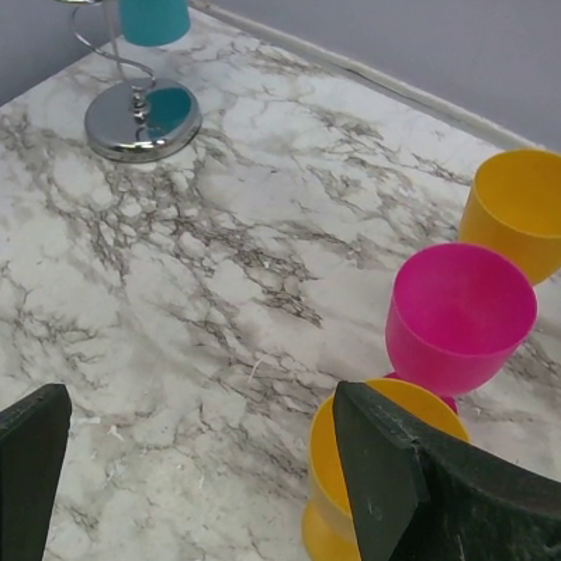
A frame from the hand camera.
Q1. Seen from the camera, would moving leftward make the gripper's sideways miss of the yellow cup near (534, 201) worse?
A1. Yes.

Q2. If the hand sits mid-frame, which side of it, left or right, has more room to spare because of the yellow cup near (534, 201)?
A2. Left.

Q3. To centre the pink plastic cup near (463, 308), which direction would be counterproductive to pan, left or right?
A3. Left.

